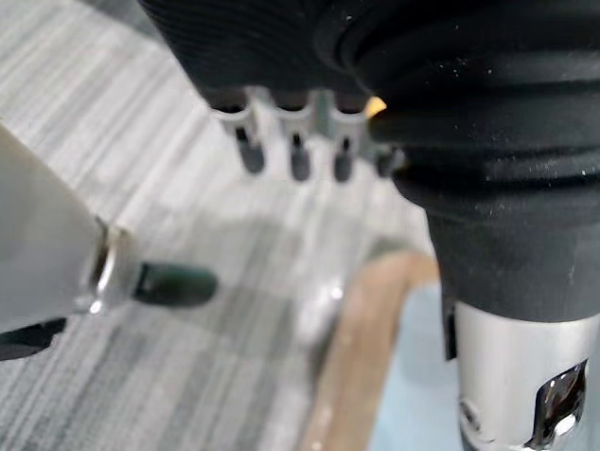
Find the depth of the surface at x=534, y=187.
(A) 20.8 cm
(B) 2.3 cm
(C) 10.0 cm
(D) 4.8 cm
(D) 4.8 cm
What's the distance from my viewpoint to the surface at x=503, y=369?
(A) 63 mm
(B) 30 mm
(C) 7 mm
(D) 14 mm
(A) 63 mm
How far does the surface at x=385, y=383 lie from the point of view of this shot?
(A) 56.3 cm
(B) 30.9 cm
(B) 30.9 cm
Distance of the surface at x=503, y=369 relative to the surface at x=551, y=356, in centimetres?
1.1 cm.
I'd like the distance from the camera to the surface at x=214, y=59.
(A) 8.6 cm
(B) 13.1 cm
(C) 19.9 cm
(A) 8.6 cm
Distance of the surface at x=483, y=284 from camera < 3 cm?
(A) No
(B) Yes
(A) No
